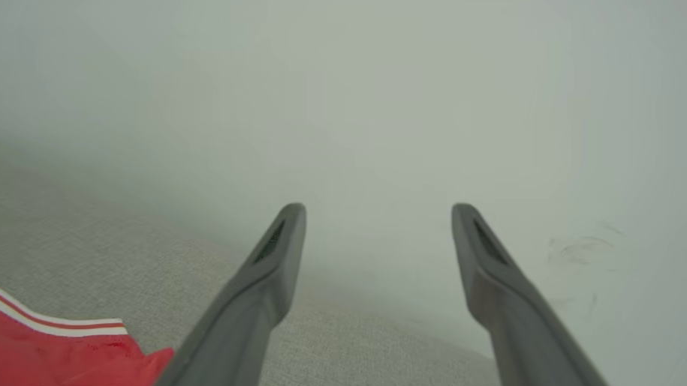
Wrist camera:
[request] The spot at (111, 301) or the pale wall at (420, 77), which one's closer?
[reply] the spot at (111, 301)
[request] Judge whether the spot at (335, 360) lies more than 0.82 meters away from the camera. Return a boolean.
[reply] false
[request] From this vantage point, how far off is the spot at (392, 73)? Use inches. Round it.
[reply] roughly 19 inches
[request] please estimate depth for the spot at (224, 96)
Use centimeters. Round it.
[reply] roughly 53 centimeters
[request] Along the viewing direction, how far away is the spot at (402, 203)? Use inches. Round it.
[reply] roughly 21 inches
